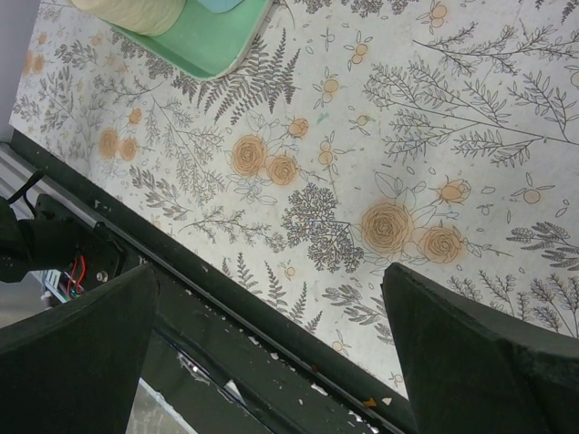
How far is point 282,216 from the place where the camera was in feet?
1.157

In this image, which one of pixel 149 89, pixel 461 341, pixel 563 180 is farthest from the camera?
pixel 149 89

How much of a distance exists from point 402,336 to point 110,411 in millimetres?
89

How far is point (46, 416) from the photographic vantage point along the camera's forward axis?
7.4 cm

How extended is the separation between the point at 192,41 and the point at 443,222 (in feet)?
1.016

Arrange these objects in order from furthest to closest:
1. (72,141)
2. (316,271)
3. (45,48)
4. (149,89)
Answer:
(45,48) > (72,141) > (149,89) > (316,271)

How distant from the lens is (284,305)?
1.137ft

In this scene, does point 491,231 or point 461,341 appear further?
point 491,231

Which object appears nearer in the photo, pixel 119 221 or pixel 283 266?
pixel 283 266

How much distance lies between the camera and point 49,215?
0.513 meters

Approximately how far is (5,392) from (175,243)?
366mm

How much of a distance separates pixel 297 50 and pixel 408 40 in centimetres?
9.7

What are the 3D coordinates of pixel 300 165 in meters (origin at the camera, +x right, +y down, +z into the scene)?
(0.009, -0.045, 0.346)

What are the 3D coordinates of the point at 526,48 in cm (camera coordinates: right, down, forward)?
(15.7, -11.1, 26.8)

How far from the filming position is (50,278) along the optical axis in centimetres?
52.6

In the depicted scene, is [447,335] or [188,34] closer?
[447,335]

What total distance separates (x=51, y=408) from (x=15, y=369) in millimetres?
16

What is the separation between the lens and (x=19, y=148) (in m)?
0.613

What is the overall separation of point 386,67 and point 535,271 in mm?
182

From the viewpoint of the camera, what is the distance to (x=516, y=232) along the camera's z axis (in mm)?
265

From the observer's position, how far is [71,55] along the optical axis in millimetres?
526

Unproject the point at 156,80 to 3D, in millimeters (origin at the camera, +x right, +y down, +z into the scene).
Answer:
(-151, -154, 441)

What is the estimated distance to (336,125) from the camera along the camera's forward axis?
0.332 m
